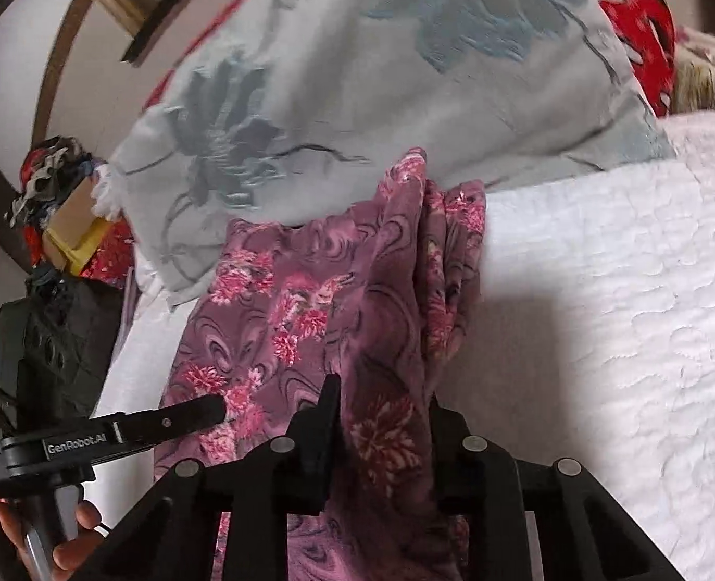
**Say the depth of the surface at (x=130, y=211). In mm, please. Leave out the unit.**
364

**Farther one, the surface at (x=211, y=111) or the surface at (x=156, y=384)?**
surface at (x=156, y=384)

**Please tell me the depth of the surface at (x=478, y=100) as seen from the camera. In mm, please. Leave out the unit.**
175

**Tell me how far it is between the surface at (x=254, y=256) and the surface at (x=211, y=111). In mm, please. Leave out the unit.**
159

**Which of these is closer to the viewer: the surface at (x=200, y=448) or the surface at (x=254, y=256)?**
surface at (x=200, y=448)

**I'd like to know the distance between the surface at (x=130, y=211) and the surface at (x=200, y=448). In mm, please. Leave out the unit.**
372

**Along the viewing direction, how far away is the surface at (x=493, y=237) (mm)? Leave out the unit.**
198

